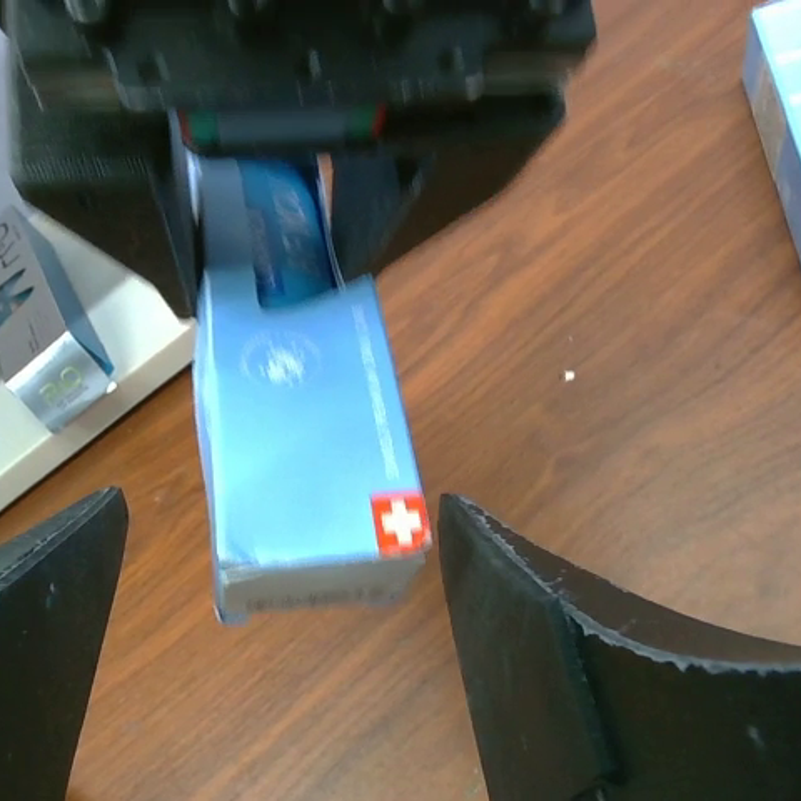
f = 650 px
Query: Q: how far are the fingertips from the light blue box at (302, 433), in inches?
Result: 1.4 in
